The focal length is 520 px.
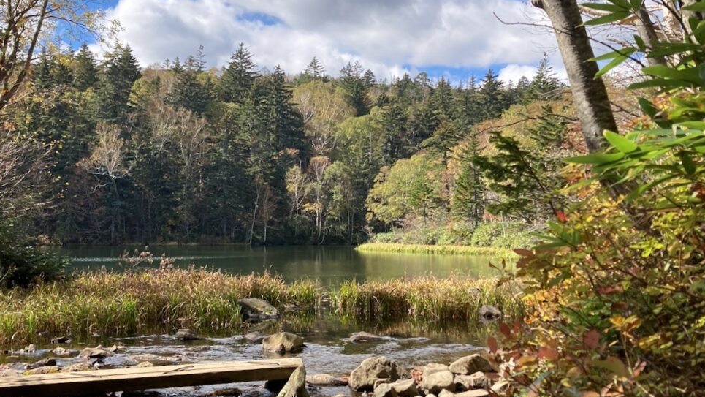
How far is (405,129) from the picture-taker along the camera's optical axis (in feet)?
178

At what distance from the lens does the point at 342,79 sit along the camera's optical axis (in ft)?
250

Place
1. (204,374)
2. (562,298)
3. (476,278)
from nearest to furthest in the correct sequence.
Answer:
1. (562,298)
2. (204,374)
3. (476,278)

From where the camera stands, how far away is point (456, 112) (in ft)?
174

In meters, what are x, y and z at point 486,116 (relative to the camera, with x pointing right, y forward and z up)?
(11.63, 45.46, 7.12)

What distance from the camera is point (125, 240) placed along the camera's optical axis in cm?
4450

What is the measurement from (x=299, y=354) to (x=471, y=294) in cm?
515

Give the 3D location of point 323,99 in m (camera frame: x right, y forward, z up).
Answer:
(-3.58, 64.38, 12.22)

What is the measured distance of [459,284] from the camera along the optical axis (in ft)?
41.4

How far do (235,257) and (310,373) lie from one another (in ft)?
82.0

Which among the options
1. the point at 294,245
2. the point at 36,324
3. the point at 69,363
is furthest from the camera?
the point at 294,245

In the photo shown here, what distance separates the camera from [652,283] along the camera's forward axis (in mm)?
1295

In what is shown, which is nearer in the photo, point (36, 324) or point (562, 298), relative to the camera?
point (562, 298)

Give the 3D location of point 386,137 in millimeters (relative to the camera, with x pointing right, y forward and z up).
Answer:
(3421, 53180, 6240)

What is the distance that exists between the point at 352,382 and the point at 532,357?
201 inches

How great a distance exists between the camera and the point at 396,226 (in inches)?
1872

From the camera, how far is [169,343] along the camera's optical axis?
28.6ft

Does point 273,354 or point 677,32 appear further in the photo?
point 273,354

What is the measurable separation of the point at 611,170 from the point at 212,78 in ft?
221

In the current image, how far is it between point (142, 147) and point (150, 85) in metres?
11.7

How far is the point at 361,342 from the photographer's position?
9137 millimetres

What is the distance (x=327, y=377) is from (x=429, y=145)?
134 feet

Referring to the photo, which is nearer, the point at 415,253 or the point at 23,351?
the point at 23,351
